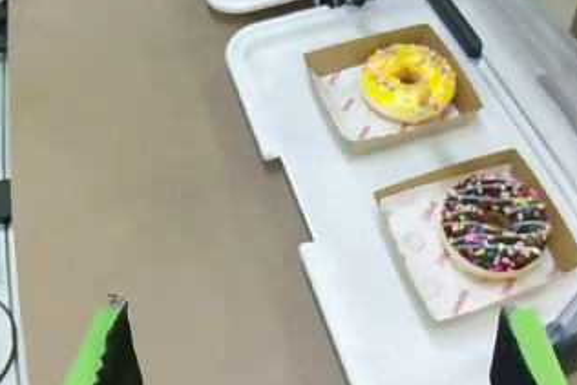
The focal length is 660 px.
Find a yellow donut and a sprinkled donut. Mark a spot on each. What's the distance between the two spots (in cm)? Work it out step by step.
Yellow donut: at (411, 81), depth ≈ 65.4 cm
Sprinkled donut: at (495, 221), depth ≈ 52.6 cm
Gap in the image plane ≈ 13.5 cm
Depth gap = 65.4 - 52.6 = 12.8 cm
Distance = √(gap in the image plane² + depth gap²) = √(13.5² + 12.8²) = 18.6 cm
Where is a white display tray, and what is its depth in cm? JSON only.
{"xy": [415, 371], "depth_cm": 48.5}
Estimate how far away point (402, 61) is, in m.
0.657
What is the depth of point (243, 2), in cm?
74.5
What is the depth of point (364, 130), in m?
0.632
